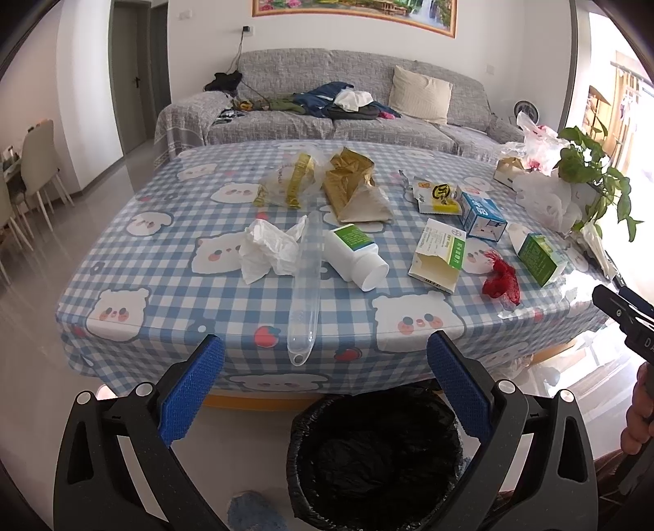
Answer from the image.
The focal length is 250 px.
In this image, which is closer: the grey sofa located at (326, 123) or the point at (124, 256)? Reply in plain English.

Should be the point at (124, 256).

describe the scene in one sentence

A gripper with blue pads faces a cloth-covered table strewn with empty packaging, with a black-lined bin below it and a grey sofa behind in a living room.

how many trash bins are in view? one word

One

